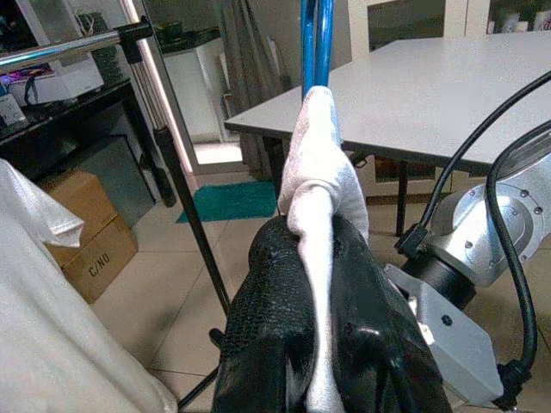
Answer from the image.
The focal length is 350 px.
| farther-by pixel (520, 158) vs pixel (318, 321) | 16 centimetres |
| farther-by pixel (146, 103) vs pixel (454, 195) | 43 centimetres |
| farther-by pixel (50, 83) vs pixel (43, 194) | 50 centimetres |
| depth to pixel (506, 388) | 16 centimetres |
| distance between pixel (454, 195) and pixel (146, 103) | 60 centimetres |
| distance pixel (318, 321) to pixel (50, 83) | 137 centimetres |
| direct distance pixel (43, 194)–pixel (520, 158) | 72 centimetres |
